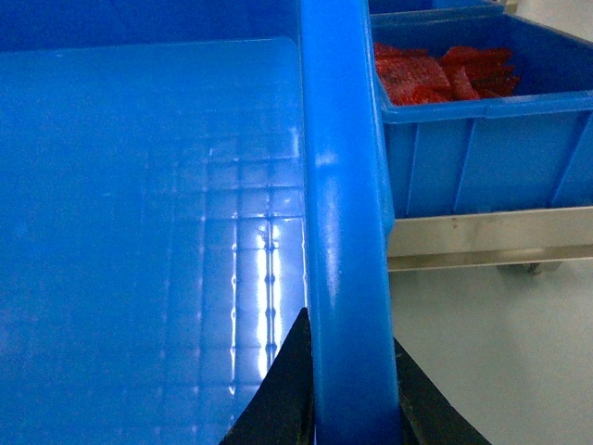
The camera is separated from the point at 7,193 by 25 centimeters.
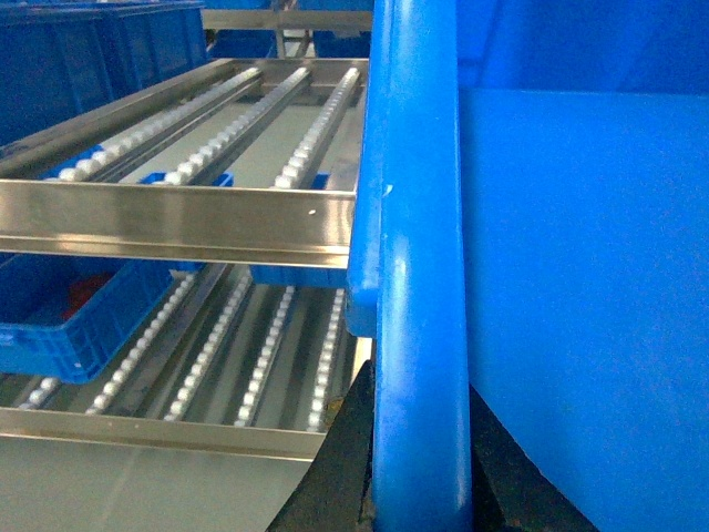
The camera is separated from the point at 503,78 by 28 centimeters.
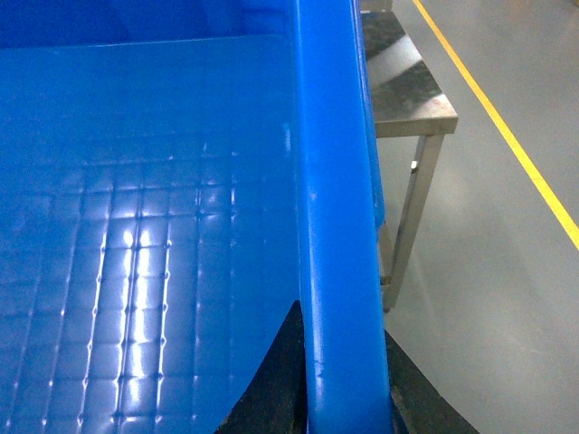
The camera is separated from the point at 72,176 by 26 centimeters.
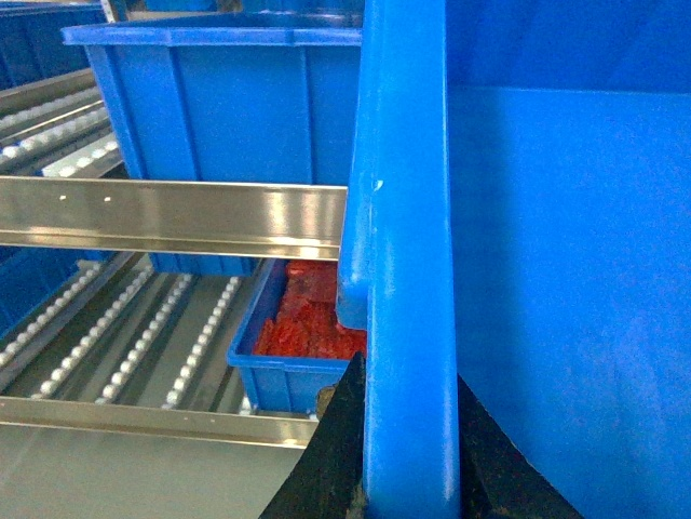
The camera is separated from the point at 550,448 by 21 centimeters.
